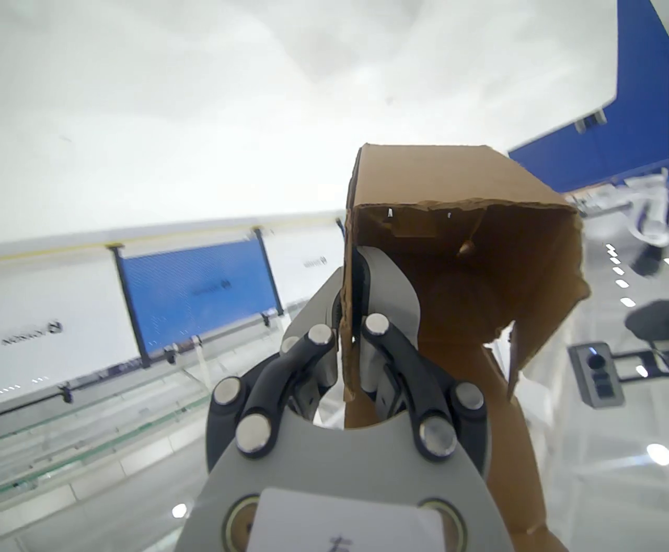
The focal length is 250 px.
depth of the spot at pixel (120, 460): 3.555m
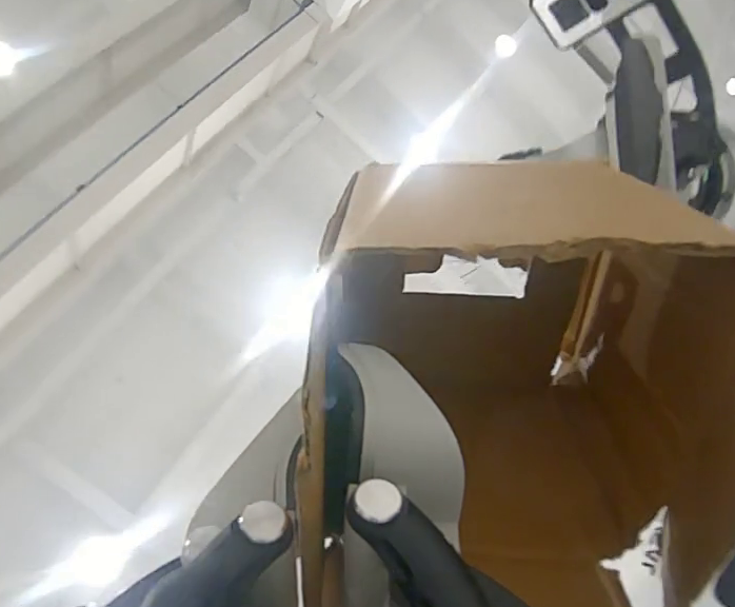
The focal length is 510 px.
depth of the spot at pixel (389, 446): 0.092m
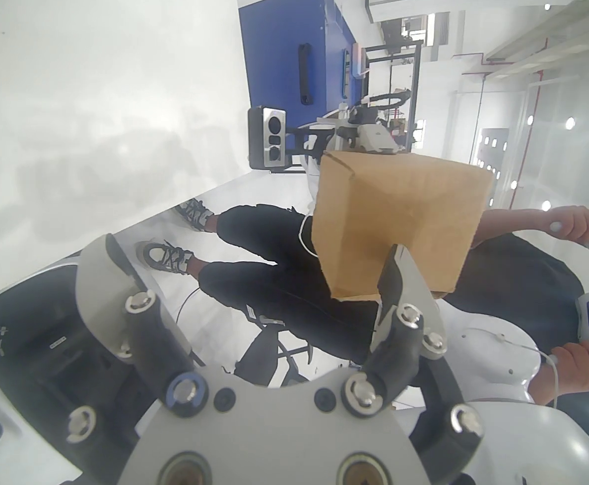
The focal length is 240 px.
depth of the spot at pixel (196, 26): 0.375m
